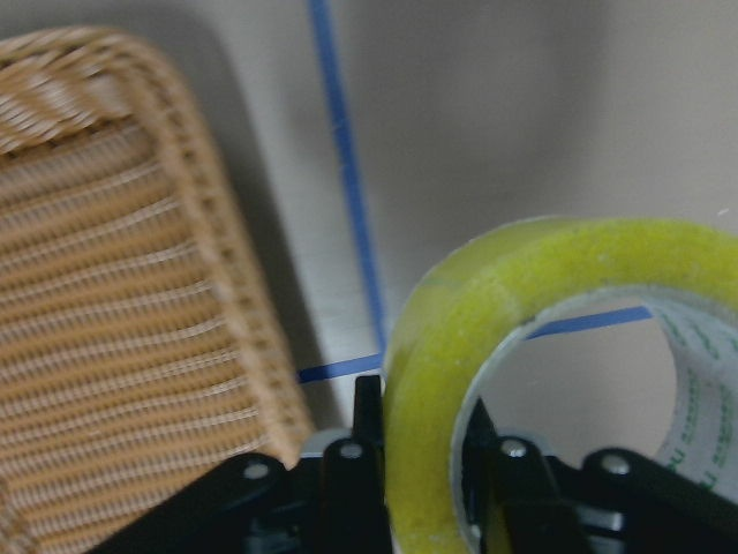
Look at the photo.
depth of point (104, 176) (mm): 282
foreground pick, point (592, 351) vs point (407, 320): point (407, 320)
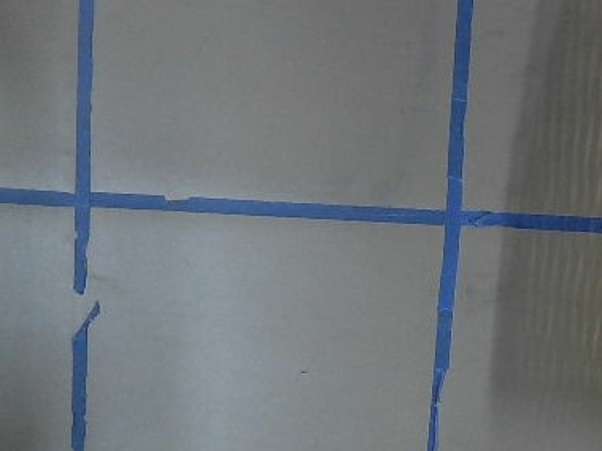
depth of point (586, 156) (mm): 462
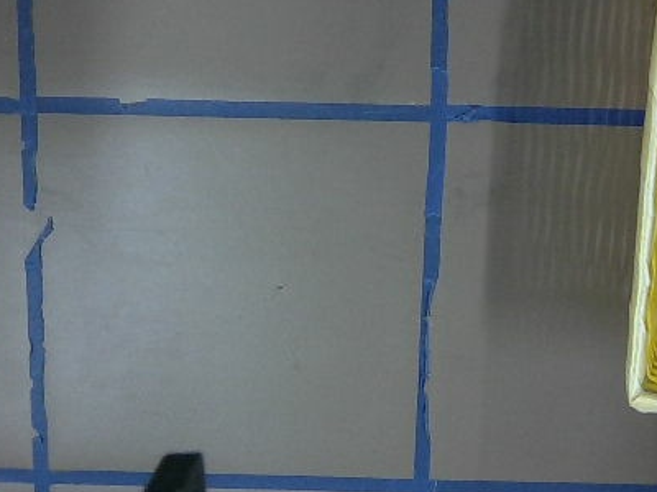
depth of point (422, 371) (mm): 478
